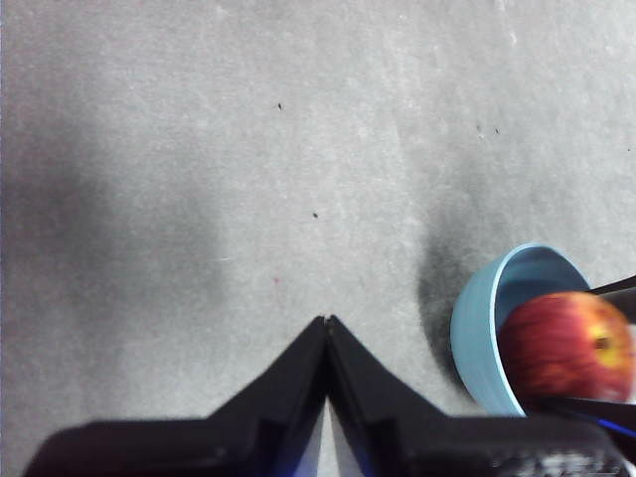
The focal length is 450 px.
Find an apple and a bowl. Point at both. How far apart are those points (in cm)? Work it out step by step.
Apple: pixel (566, 345), depth ≈ 24.8 cm
Bowl: pixel (533, 270), depth ≈ 31.3 cm
Difference in the image plane ≈ 3.8 cm
Depth difference = 31.3 − 24.8 = 6.5 cm
Straight-line distance = √(difference in the image plane² + depth difference²) = √(3.8² + 6.5²) = 7.5 cm
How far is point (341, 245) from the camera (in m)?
0.280
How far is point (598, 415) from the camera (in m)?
0.221
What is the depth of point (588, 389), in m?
0.240
